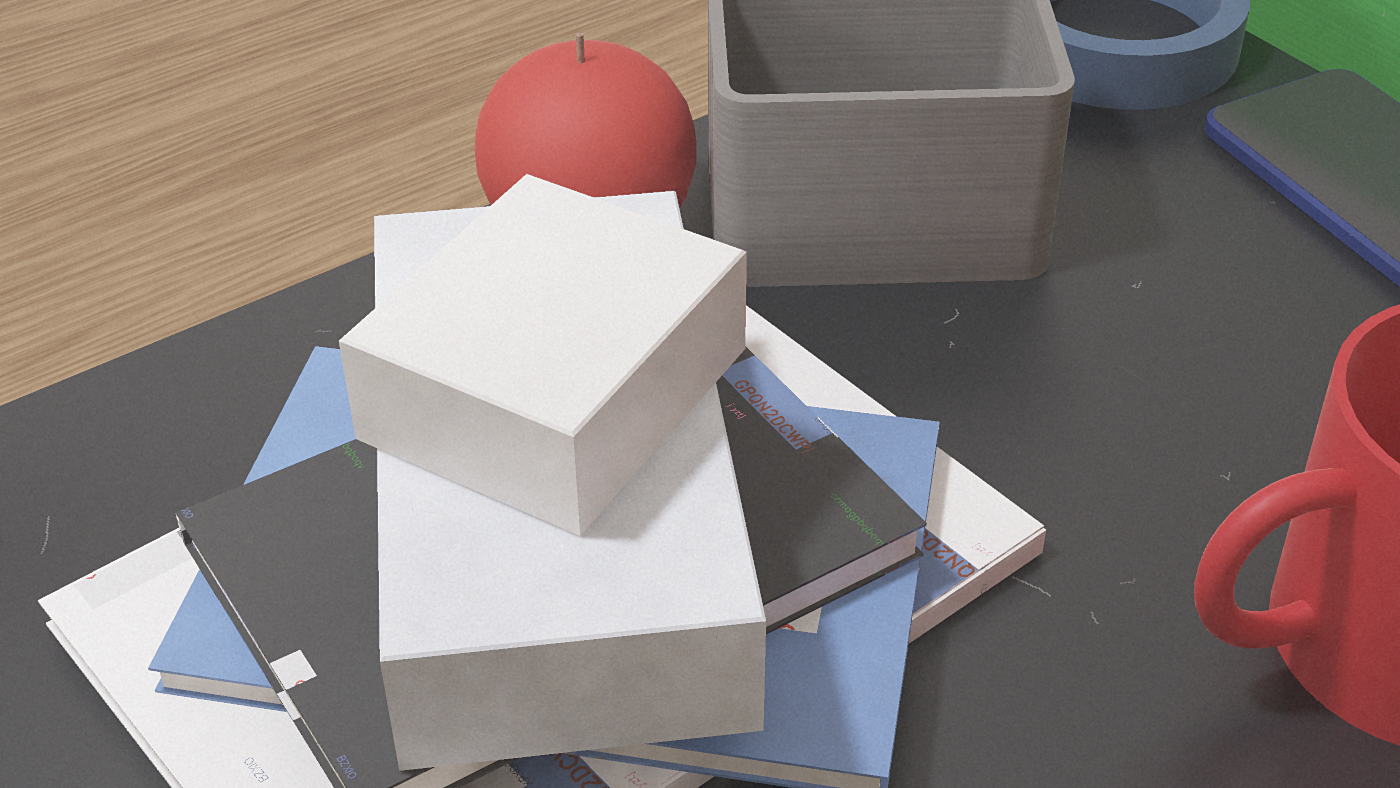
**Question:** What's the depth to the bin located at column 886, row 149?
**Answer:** The depth is 626 mm.

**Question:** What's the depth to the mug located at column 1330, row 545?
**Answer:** The depth is 500 mm.

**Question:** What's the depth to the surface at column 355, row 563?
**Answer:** The depth is 519 mm.

